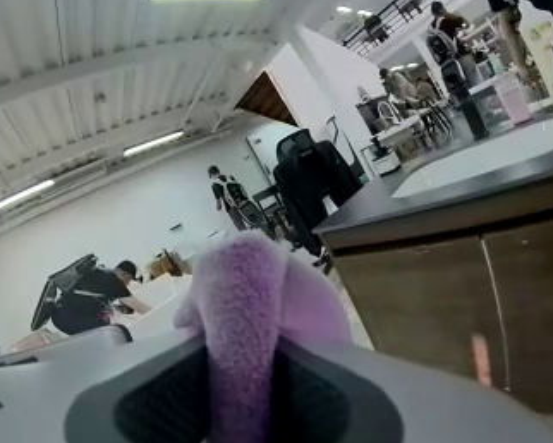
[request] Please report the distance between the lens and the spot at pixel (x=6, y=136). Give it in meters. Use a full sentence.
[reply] The spot at pixel (x=6, y=136) lies at roughly 1.92 m from the camera.
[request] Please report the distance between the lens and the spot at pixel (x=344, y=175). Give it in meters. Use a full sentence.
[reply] The spot at pixel (x=344, y=175) lies at roughly 1.83 m from the camera.
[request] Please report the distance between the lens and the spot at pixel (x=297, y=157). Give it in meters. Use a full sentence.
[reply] The spot at pixel (x=297, y=157) lies at roughly 1.71 m from the camera.
